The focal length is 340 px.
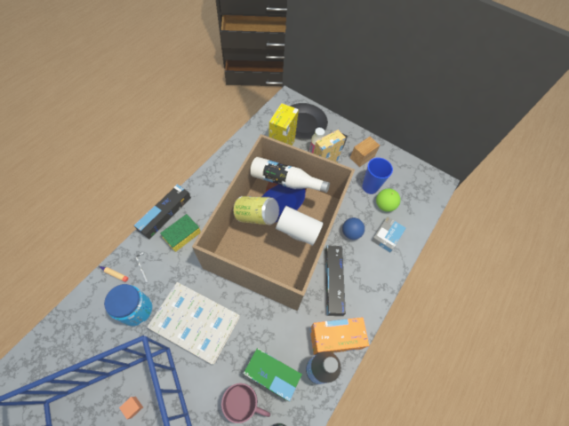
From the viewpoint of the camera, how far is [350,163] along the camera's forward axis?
3.951ft

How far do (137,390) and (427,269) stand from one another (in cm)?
144.3

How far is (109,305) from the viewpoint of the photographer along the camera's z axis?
0.83 meters

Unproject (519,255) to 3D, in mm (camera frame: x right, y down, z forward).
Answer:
(1259, 226, 1833)

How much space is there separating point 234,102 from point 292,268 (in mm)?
1557

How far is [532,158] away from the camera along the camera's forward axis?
2153 millimetres

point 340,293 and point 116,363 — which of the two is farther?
point 340,293

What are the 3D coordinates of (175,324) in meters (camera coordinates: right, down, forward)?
(-0.287, 0.294, 0.901)

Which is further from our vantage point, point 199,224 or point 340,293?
point 199,224

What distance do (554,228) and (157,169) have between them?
2.27 m

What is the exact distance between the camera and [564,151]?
2.19 meters

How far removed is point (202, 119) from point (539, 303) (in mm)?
2122

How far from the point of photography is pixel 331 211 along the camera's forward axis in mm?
1106

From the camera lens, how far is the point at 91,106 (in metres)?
2.16

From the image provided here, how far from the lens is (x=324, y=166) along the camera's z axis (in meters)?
1.02

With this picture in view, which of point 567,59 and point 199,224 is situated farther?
point 199,224

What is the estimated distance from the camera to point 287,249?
3.401 feet
